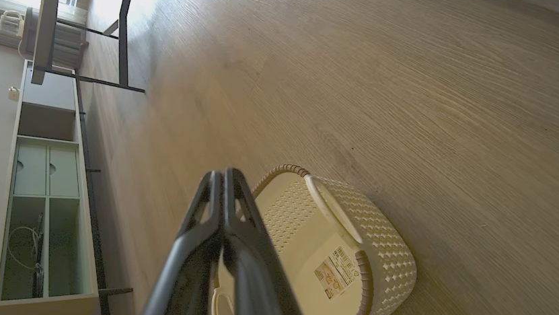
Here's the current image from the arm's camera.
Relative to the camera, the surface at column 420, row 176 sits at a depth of 50.9 centimeters.
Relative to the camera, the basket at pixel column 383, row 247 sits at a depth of 44.3 centimeters.
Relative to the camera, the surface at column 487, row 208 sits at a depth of 44.6 centimeters.
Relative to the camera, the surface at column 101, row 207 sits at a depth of 176.2 centimeters.
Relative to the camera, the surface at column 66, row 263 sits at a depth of 146.4 centimeters.
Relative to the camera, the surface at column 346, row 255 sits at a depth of 56.8 centimeters.
